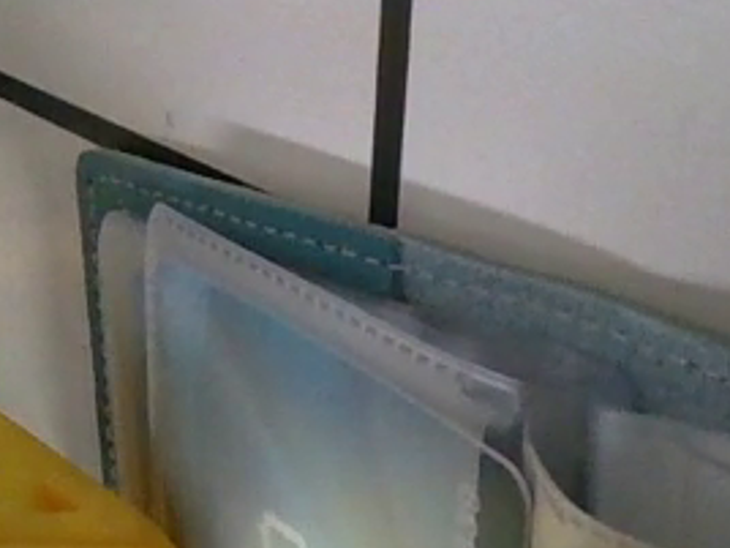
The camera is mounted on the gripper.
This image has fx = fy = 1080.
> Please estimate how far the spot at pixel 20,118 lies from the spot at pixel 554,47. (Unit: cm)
About 9.7 centimeters
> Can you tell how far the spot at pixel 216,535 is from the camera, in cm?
About 11.5 centimeters
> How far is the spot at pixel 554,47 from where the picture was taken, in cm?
About 8.2 centimeters
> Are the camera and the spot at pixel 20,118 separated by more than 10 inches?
No
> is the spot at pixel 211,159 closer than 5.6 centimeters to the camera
No
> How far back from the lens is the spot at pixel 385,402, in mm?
About 91 millimeters
